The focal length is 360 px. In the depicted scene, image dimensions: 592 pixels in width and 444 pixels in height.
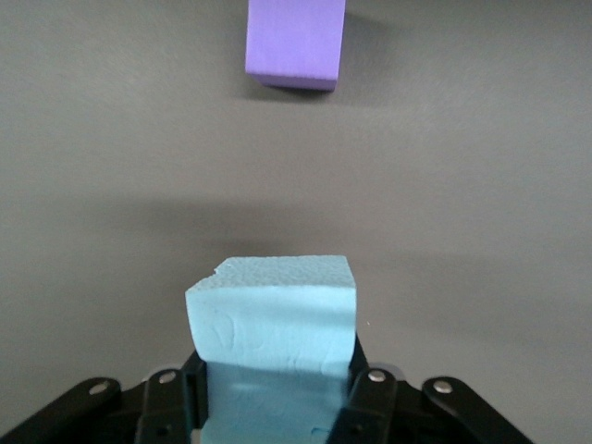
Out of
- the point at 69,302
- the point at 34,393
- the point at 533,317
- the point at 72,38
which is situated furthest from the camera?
the point at 34,393

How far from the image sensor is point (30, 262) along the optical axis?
0.339 meters

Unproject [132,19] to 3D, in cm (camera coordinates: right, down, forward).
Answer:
(-13.2, -16.3, 28.3)

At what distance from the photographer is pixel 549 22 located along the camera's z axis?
26.5cm

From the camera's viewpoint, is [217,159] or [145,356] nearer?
[217,159]

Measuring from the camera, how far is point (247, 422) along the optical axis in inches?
5.17

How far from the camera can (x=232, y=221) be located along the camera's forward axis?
1.038 feet

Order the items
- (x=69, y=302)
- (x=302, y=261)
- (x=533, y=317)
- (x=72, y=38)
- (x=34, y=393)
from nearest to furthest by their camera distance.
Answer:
1. (x=302, y=261)
2. (x=72, y=38)
3. (x=533, y=317)
4. (x=69, y=302)
5. (x=34, y=393)

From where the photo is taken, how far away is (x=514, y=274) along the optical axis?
1.018ft

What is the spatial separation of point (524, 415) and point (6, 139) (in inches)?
21.35

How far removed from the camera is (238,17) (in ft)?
0.912

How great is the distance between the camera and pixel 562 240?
0.301 meters

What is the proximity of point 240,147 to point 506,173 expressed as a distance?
0.220 m

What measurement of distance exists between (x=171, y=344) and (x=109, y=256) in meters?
0.103

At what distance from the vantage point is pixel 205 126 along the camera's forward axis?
0.299m

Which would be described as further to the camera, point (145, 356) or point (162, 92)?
point (145, 356)

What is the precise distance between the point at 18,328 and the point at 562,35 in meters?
0.546

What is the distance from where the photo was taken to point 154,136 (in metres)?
0.304

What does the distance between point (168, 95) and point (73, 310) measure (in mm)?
228

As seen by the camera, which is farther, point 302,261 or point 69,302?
point 69,302

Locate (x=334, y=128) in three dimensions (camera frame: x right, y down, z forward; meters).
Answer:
(0.029, -0.078, 0.293)

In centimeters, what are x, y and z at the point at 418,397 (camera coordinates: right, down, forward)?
(3.7, 5.4, 11.0)
